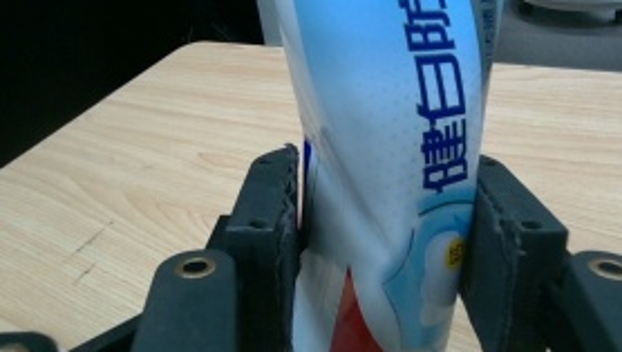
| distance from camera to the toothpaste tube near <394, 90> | 7.5 cm |
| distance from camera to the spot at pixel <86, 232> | 32.4 cm |
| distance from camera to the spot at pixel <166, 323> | 5.9 cm |
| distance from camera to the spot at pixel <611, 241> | 24.6 cm |
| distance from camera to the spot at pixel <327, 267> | 8.8 cm |
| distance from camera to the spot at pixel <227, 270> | 6.9 cm |
